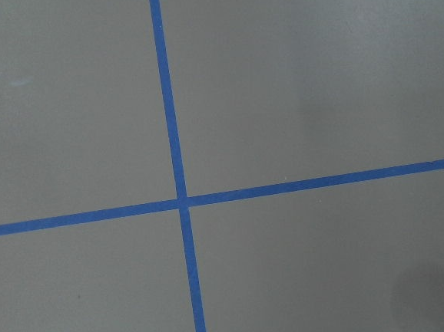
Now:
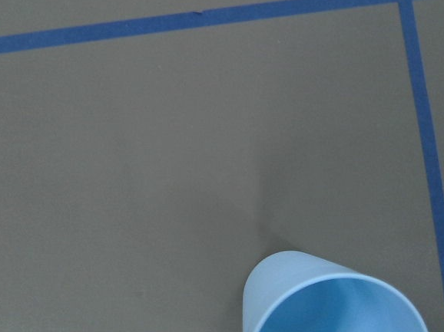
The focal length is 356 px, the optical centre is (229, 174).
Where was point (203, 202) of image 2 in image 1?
[434, 272]
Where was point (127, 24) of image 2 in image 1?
[392, 168]
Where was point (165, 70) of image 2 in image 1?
[413, 195]
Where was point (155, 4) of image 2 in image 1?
[407, 157]
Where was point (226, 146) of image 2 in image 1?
out of view
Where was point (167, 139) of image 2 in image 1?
[414, 234]
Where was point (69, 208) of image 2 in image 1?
[361, 275]
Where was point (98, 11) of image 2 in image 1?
[377, 161]
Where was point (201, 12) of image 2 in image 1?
[432, 162]
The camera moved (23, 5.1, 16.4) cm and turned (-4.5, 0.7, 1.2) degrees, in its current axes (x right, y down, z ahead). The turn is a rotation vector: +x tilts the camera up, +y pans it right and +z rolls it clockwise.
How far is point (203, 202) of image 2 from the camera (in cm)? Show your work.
Same point in image 1: (434, 272)
Lens distortion: small
With the camera's turn undone = (434, 272) rotated by (4.5, -0.7, -1.2) degrees = (426, 238)
Shift in x = 426 - 203 = 223 px
Pixels from centre = 426 - 229 = 197 px
Depth = (focal length * move right - pixels from centre * move ahead) / shift = (356 * 23 - 197 * 16.4) / 223 = (8188 - 3230.8) / 223 = 4957.2 / 223 = 22.2 cm
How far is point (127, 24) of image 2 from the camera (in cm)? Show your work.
Same point in image 1: (392, 168)
Lens distortion: small
With the camera's turn undone = (392, 168) rotated by (4.5, -0.7, -1.2) degrees = (387, 137)
Shift in x = 387 - 127 = 260 px
Pixels from centre = 387 - 229 = 158 px
Depth = (focal length * move right - pixels from centre * move ahead) / shift = (356 * 23 - 158 * 16.4) / 260 = (8188 - 2591.2) / 260 = 5596.8 / 260 = 21.5 cm
